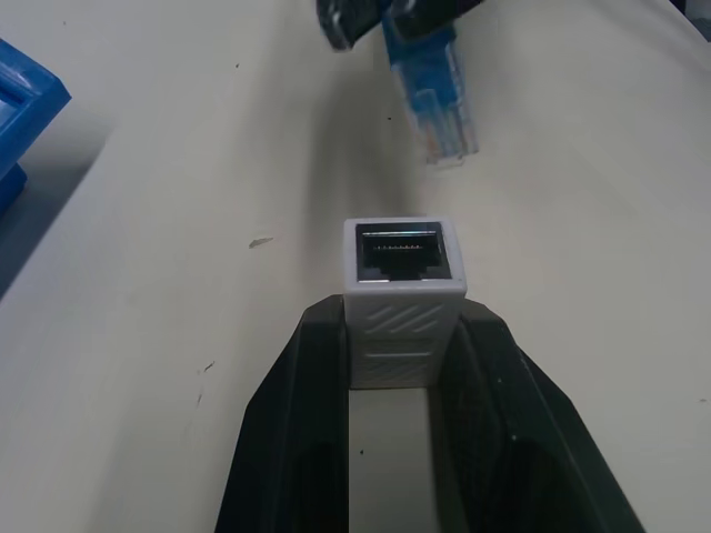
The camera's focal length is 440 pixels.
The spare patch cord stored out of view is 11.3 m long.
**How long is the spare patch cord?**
The spare patch cord is 11.3 m long.

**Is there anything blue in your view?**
Yes, there is something blue in view.

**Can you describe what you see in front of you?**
My dark gripper fingers are holding a small white block with a network-style socket facing up, above a pale surface with a few specks and marks. Near the top, another dark gripper holds a blue plug with a clear tip. Part of a bright blue object shows at the left edge.

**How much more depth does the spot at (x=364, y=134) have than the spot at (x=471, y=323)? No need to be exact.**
about 8 cm

